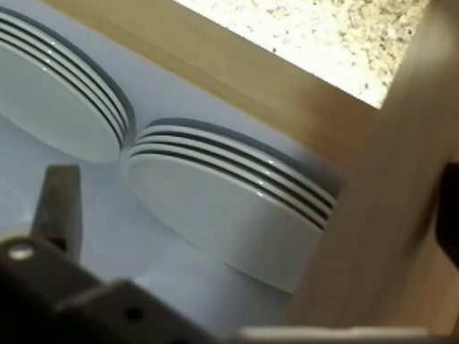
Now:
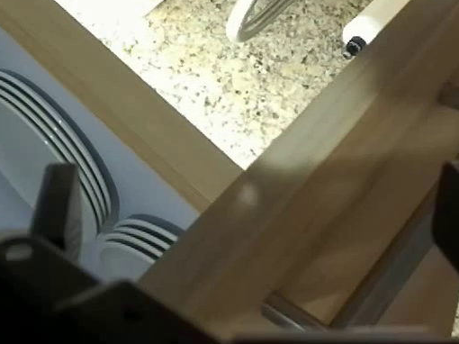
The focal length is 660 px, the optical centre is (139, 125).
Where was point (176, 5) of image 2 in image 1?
out of view
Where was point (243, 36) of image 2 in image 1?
out of view
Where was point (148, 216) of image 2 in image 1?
[174, 119]
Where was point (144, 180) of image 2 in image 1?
[159, 83]
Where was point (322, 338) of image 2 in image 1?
on the gripper
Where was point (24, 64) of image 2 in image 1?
out of view
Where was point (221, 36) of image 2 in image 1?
out of view
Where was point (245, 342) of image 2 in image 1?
on the gripper
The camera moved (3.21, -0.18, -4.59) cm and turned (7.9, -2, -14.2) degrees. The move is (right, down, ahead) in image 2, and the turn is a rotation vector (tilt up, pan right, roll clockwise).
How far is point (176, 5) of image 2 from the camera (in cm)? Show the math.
Match in image 1: out of view, so can't triangulate
Estimated depth ≈ 105.6 cm
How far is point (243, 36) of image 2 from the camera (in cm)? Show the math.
Match in image 1: out of view, so can't triangulate
Estimated depth ≈ 95.1 cm
